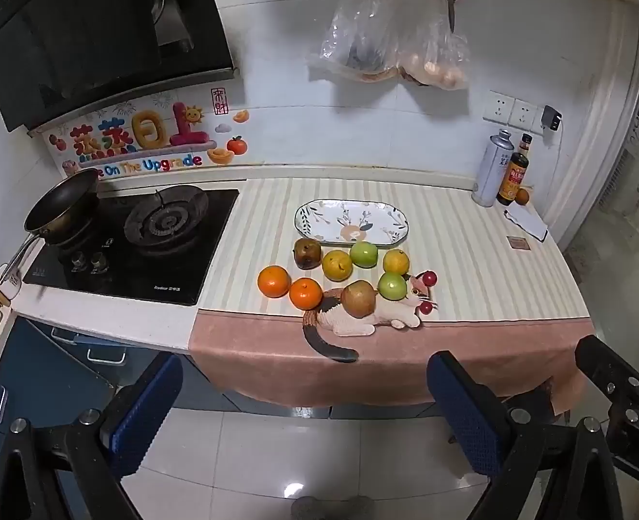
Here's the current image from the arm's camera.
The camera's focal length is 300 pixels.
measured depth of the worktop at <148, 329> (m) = 0.537
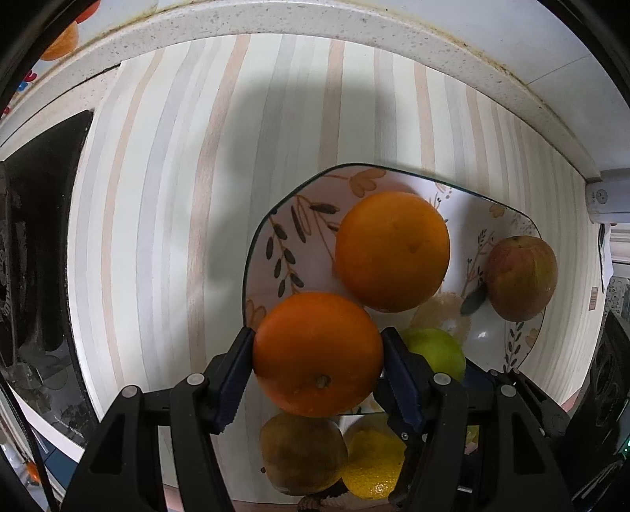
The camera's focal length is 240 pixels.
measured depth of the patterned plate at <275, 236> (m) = 0.129
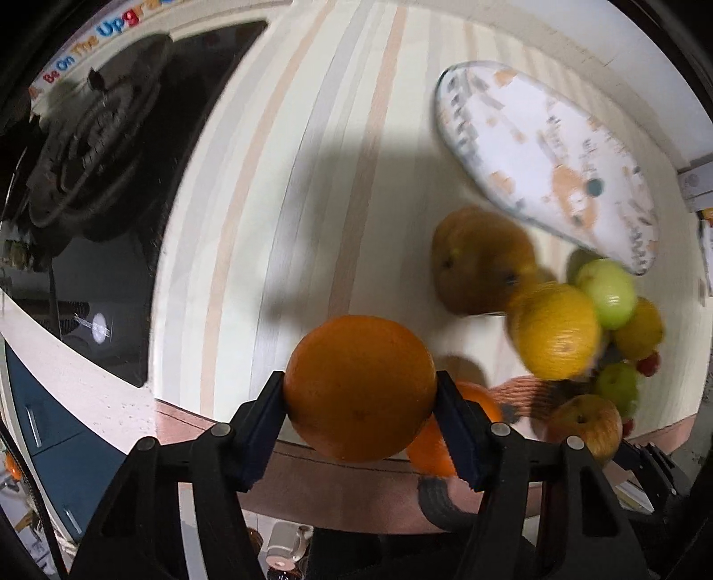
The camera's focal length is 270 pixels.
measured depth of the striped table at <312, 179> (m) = 0.177
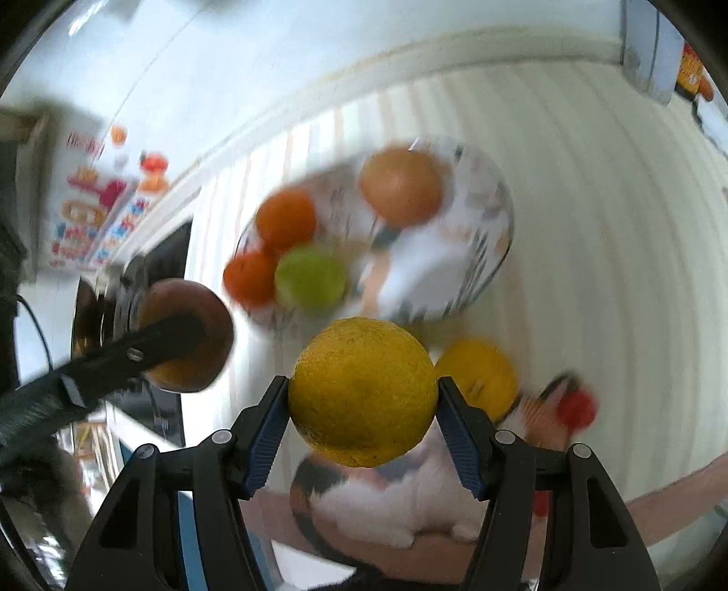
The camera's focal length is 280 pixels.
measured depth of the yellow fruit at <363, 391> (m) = 0.094
